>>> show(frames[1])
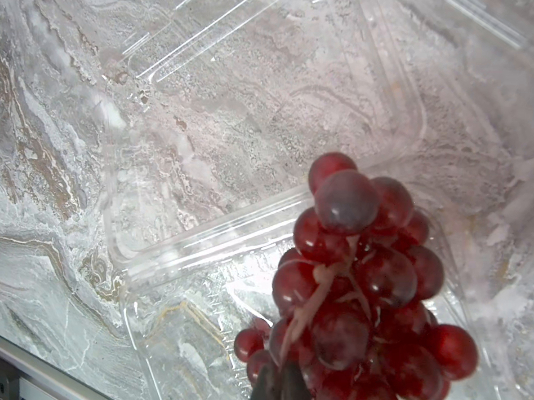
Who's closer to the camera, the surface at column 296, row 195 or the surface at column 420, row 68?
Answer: The nearer one is the surface at column 420, row 68.
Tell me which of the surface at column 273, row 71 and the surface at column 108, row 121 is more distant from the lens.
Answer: Looks like the surface at column 108, row 121.
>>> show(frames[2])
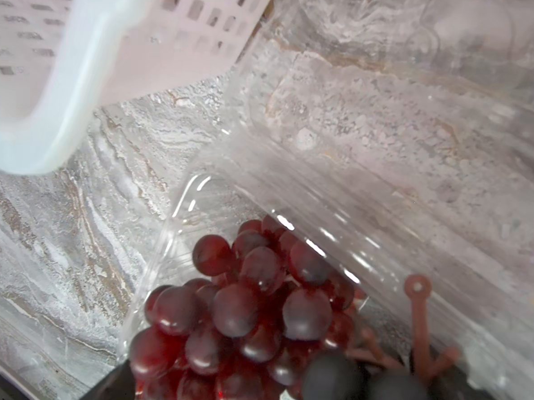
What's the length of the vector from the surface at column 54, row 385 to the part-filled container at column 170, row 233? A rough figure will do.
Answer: I get 10 inches.
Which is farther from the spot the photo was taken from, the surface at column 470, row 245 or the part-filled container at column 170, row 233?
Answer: The part-filled container at column 170, row 233 is deeper.
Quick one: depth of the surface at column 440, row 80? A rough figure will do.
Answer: I'd estimate 5 inches.
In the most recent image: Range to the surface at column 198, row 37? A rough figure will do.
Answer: That's 5 inches.
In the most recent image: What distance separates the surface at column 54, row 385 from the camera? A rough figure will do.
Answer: Depth: 13 inches.
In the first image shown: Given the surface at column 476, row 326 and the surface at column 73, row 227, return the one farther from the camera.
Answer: The surface at column 73, row 227 is the farther one.
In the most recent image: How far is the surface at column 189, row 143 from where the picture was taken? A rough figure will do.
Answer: Around 8 inches.
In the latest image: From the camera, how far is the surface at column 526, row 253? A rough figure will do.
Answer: Its depth is about 5 inches.
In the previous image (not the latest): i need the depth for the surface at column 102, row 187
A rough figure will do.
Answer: It's 9 inches away.
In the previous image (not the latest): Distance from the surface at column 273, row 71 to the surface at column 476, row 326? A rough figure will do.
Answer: Approximately 7 inches.
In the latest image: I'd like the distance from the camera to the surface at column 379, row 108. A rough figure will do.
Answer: About 5 inches.
